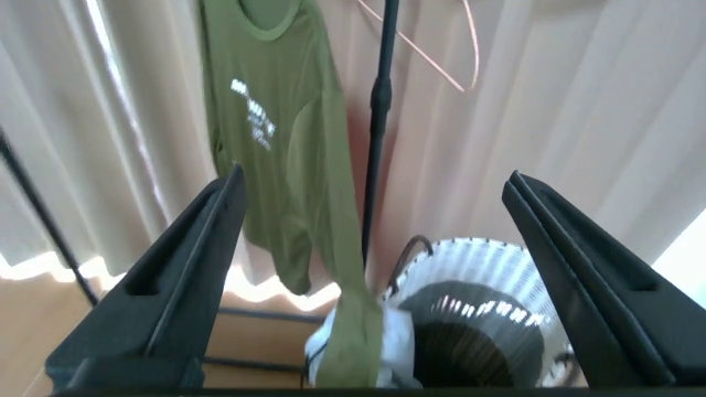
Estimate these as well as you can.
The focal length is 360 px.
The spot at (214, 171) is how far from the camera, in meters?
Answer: 0.89 m
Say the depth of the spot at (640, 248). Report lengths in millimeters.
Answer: 912 mm
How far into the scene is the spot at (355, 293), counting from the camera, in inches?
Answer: 21 in
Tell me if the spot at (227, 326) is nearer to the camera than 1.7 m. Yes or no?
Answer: yes
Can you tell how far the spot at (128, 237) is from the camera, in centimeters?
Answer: 103 cm
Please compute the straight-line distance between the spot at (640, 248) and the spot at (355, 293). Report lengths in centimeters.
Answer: 82 cm
